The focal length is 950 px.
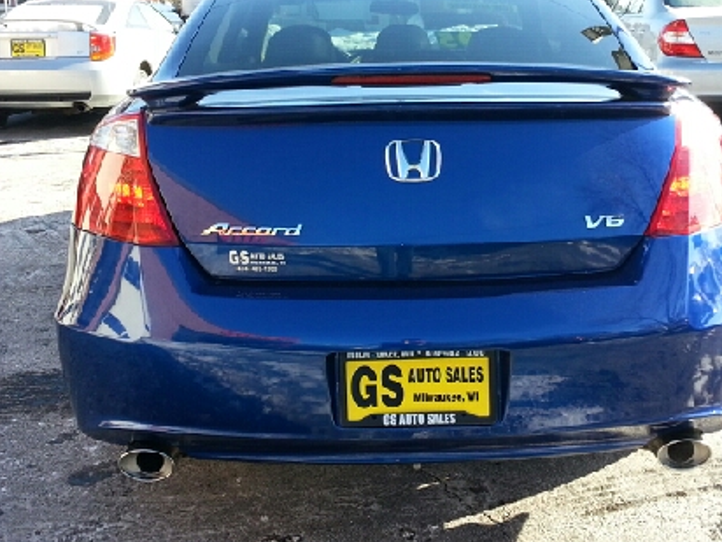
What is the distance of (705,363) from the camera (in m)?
2.17

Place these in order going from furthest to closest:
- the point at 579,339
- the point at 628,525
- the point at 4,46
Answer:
the point at 4,46 > the point at 628,525 > the point at 579,339

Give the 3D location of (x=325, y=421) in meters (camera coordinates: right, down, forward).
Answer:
(-0.08, 0.33, 2.12)

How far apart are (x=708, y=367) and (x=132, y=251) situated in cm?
136

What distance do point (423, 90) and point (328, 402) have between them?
29.8 inches

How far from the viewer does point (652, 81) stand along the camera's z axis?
2231 millimetres

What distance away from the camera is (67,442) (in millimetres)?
3125

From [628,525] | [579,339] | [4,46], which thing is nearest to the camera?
[579,339]

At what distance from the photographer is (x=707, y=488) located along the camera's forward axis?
2.75 m

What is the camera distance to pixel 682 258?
7.08 feet

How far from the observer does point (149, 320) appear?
218 centimetres

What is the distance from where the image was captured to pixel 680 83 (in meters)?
2.32

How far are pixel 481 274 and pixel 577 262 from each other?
0.73 ft

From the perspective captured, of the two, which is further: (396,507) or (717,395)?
(396,507)

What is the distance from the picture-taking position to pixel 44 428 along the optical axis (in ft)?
10.6

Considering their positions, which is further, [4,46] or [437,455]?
[4,46]

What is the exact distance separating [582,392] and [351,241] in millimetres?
616

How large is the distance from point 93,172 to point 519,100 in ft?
3.45

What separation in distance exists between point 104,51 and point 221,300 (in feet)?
25.1

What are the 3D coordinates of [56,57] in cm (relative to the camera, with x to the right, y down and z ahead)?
(-287, -202, 904)

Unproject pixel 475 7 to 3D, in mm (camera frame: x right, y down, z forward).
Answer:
(383, -876, 3118)

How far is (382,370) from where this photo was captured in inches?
82.3
